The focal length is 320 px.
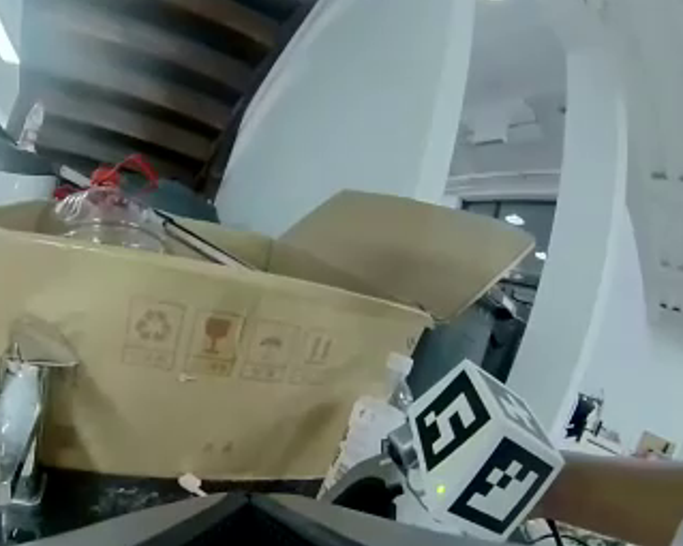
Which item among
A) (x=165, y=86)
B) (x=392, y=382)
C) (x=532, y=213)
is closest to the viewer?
(x=392, y=382)

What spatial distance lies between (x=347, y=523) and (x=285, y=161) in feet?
4.916

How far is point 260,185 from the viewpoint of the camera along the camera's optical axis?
1.612 meters

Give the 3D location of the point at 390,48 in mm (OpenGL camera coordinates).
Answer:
(192, 749, -1030)

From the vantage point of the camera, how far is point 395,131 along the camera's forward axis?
0.905 metres

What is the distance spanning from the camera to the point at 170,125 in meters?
1.763

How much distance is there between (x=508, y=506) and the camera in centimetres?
15.5

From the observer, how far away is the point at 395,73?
978 mm

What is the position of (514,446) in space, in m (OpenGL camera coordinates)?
(0.097, -0.086, -0.154)

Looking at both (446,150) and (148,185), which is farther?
(148,185)

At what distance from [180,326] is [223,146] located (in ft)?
6.469

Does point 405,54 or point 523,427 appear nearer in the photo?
point 523,427

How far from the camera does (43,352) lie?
0.496 feet

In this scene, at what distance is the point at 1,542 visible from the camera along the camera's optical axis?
104 mm

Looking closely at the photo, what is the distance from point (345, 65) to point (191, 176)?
1.341 m

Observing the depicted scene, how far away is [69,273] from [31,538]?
0.781 feet

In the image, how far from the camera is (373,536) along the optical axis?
2.82 inches

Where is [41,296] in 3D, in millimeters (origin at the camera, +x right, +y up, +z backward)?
(-251, -10, -200)

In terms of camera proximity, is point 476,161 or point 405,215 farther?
point 476,161

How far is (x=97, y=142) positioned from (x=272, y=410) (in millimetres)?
2175

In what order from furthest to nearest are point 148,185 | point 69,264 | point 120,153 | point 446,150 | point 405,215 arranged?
point 120,153, point 148,185, point 446,150, point 405,215, point 69,264

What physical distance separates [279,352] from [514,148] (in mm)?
6590

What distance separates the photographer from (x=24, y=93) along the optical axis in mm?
1207
